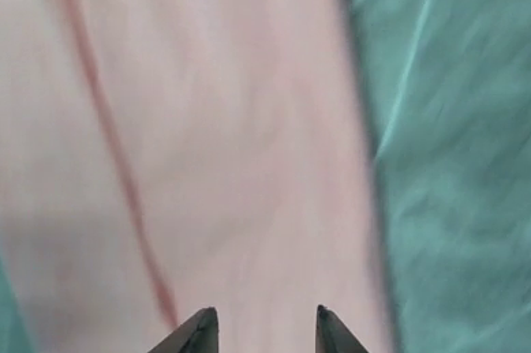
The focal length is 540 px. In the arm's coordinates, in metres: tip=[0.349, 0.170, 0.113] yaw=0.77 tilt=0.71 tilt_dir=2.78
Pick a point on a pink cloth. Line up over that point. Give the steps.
Pink cloth: pixel (150, 85)
Going straight down, the gripper lands at: (351, 246)
Offset right in the image ≈ -0.099 m
Offset up in the image ≈ 0.072 m
Image right, in the arm's axes = (cos(yaw), sin(yaw)) = (cos(0.77), sin(0.77)) = (0.718, 0.696)
Image up, in the arm's axes = (-sin(yaw), cos(yaw)) = (-0.696, 0.718)
Move = offset right × image right + offset up × image up = -0.099 × (0.718, 0.696) + 0.072 × (-0.696, 0.718) = (-0.121, -0.017) m
Goal = tip + move = (0.349, 0.170) + (-0.121, -0.017) = (0.228, 0.153) m
Distance to move = √((-0.121)² + (-0.017)²) = 0.122 m
Lined up to begin with (within 0.02 m)? 0.122 ≥ 0.02, so no
